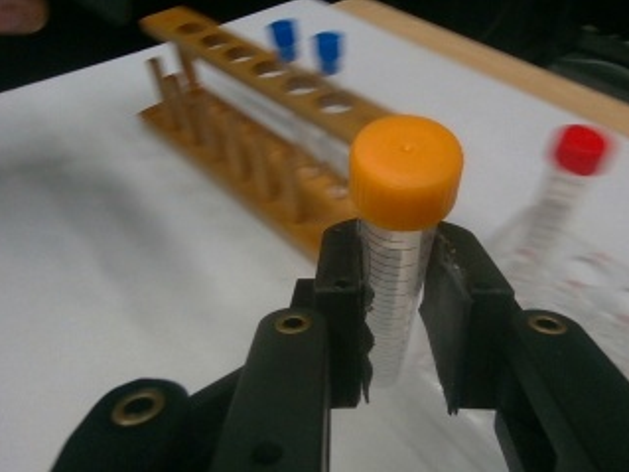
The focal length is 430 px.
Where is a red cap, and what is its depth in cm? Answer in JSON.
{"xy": [580, 153], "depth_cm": 16.0}
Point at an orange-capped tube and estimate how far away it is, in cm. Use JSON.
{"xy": [407, 155], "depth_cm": 6.2}
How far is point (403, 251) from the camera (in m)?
0.076
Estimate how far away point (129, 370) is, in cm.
23.1
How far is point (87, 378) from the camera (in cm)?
22.8
